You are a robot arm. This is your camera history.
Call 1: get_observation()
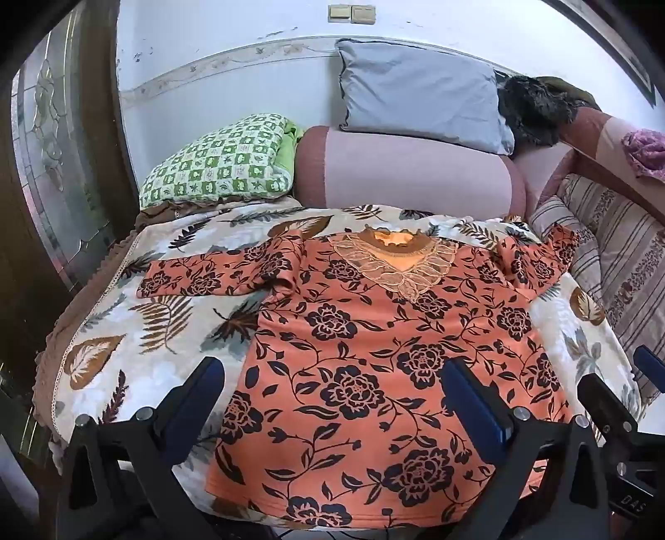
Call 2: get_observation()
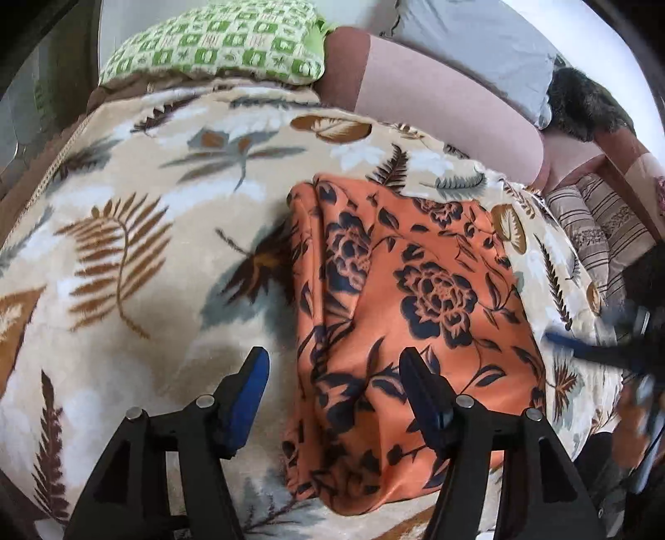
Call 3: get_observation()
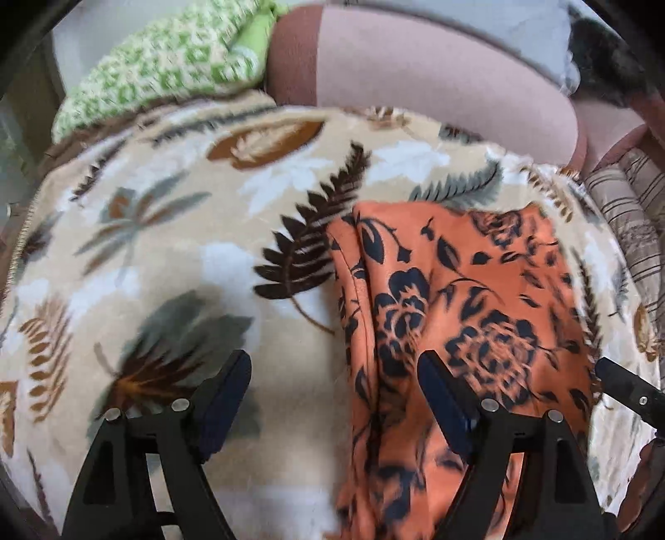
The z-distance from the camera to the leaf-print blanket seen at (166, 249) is 19.8 centimetres.
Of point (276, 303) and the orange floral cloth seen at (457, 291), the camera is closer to the orange floral cloth seen at (457, 291).
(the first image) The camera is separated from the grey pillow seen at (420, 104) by 64.6 centimetres.
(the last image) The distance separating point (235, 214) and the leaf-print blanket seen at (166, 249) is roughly 7.4 centimetres.
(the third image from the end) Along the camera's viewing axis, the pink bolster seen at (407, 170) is 68.0 centimetres out.
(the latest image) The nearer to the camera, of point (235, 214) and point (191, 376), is point (191, 376).
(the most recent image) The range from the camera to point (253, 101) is 33.6 centimetres.
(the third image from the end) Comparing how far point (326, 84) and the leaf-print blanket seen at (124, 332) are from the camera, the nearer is the leaf-print blanket seen at (124, 332).
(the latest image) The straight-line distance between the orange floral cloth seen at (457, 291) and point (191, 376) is 19.0 centimetres.
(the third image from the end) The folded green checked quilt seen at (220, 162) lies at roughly 61.3 centimetres from the camera.
